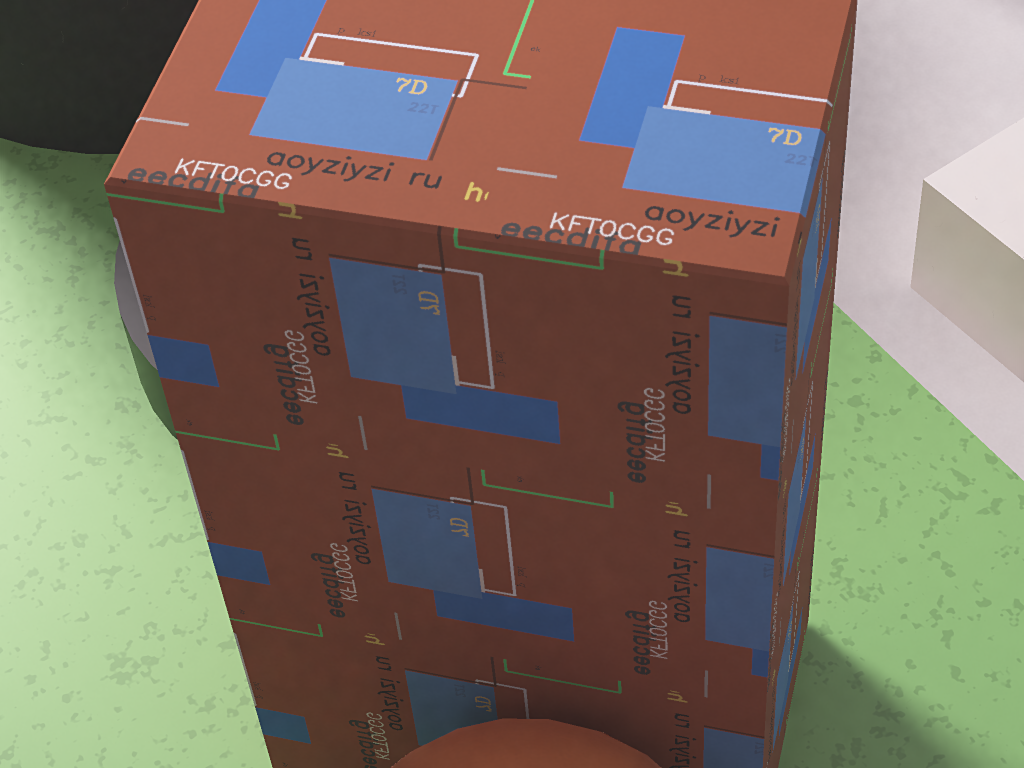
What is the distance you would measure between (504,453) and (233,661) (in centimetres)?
13.8

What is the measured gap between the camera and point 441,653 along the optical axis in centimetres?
37.5

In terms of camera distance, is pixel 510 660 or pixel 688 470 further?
pixel 510 660

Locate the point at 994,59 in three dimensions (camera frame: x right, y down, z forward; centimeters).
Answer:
(11.9, -8.0, 54.3)

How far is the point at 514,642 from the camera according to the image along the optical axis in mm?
367

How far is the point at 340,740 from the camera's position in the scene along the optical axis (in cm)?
40.9

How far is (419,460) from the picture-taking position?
33.3cm

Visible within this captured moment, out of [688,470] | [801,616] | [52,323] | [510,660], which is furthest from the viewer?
[52,323]

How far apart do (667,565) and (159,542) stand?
16.0 cm

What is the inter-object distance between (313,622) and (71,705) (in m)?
0.085

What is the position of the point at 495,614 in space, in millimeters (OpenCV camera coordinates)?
(-3, 38, 361)

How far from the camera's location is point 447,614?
365 millimetres

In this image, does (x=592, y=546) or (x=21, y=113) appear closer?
(x=592, y=546)

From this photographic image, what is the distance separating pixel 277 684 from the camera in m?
0.399

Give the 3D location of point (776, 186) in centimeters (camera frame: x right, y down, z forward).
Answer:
(3.5, -2.6, 29.2)

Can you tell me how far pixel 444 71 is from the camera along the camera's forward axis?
31.1 cm

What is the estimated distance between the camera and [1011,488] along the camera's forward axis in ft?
1.507

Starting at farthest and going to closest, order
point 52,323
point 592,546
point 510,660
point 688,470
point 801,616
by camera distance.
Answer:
point 52,323, point 801,616, point 510,660, point 592,546, point 688,470

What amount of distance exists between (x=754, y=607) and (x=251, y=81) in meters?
0.111

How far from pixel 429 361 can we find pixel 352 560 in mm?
58

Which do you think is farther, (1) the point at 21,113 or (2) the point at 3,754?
(1) the point at 21,113

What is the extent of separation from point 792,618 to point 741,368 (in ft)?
0.349

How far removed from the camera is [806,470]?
0.367 m
